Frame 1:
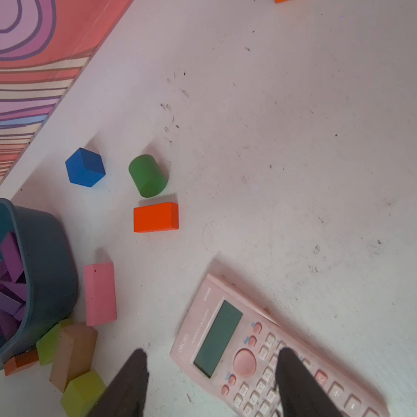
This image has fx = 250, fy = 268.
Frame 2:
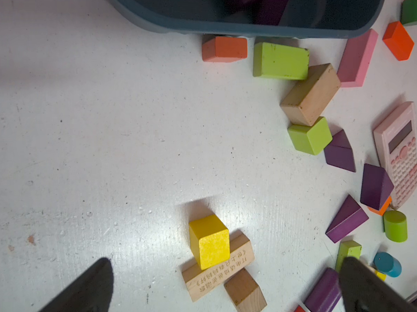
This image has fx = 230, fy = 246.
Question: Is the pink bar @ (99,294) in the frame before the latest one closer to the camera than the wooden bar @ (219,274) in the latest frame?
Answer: no

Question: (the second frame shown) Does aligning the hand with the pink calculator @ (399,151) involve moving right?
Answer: yes

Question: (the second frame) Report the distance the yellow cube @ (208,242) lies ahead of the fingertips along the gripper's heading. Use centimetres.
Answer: 8.2

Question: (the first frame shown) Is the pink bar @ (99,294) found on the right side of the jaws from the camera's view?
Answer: no

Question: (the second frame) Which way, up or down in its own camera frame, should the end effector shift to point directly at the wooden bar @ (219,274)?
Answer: down

